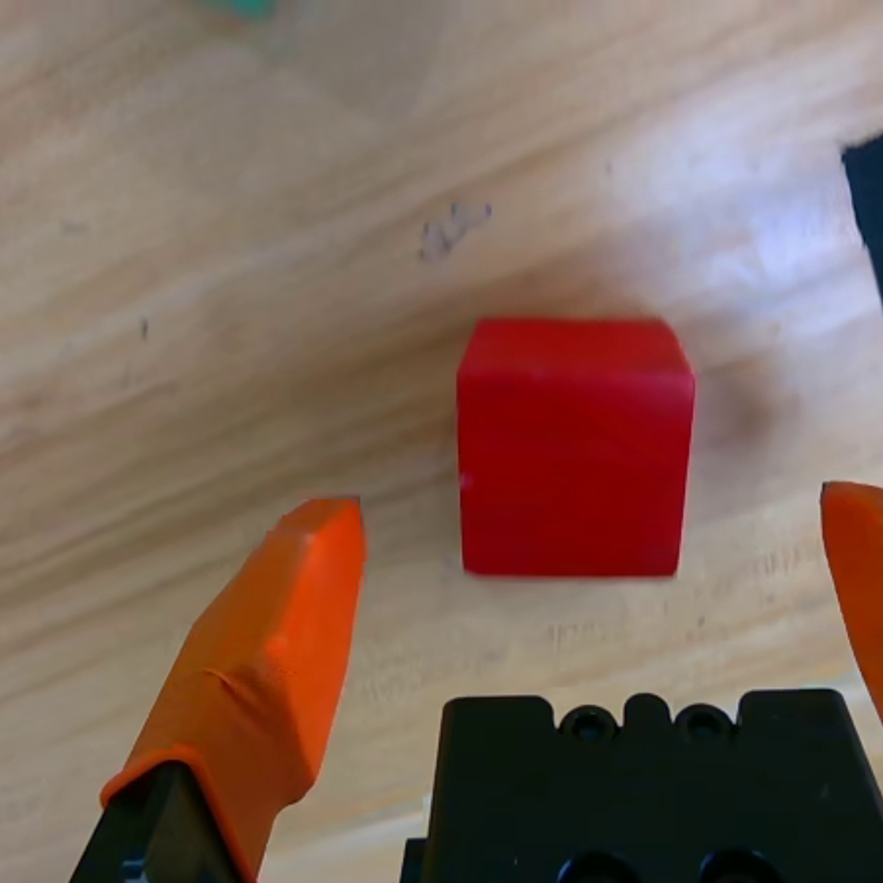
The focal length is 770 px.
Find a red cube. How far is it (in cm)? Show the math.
Location: (572, 445)
Edges: (459, 447), (690, 447)
Size in pixels = 690 − 459 = 231 px
Actual size ≈ 3.9 cm
Distance from the camera = focal length × actual size / size in pixels = 770 × 3.9 / 231 = 13.0 cm
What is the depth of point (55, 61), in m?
0.14
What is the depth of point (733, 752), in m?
0.07
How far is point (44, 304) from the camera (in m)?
0.17
